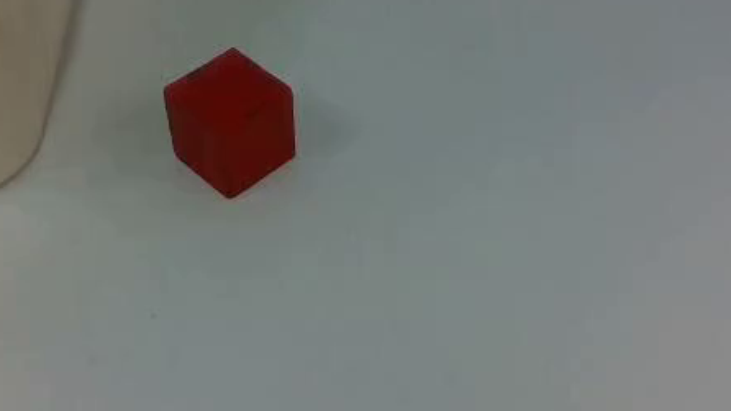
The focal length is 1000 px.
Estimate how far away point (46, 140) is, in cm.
57.4
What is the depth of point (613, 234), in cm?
51.0
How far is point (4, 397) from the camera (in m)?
0.457
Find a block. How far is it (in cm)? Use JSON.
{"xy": [230, 121], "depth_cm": 50.7}
